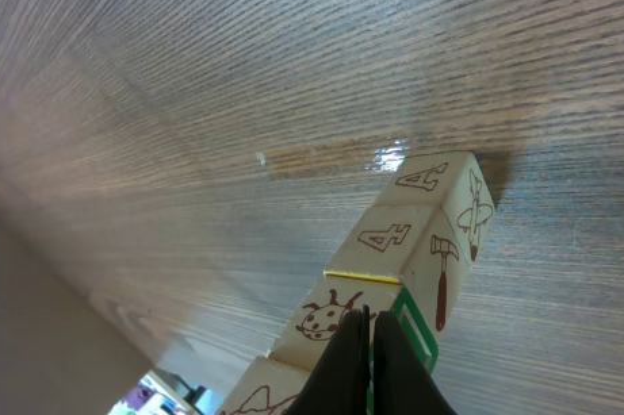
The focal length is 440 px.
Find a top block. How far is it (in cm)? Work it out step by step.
Location: (436, 179)
Edge pixels: (400, 165), (490, 219)
Size in pixels = sqrt((490 - 400)^2 + (219 - 165)^2) = 105 px
Physical size ≈ 3.9 cm
Depth = focal length * physical size / size in pixels = 440 * 3.9 / 105 = 16.3 cm
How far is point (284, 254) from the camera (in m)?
0.28
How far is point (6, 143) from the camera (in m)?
0.41
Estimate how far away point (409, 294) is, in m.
0.12
